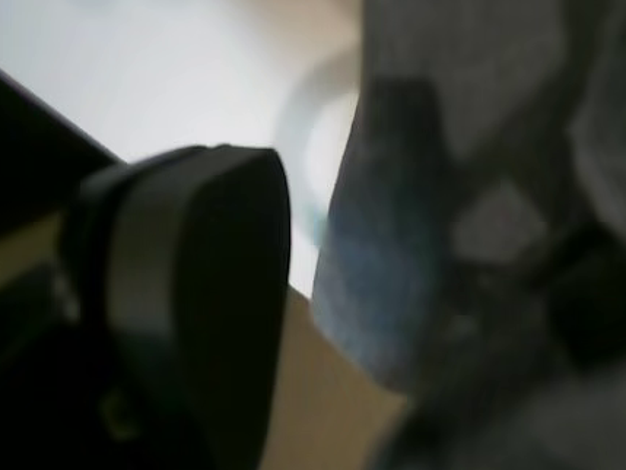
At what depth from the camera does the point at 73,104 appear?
292 mm

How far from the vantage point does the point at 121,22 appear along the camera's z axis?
0.851ft

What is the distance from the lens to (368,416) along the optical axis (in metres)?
1.407

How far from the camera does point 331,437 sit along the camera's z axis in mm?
1501

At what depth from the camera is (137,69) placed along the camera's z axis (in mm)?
263

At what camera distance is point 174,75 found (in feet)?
0.833

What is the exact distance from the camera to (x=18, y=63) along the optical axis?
303 mm

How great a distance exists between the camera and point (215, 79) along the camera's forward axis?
9.57 inches

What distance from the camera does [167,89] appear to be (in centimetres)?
25.8
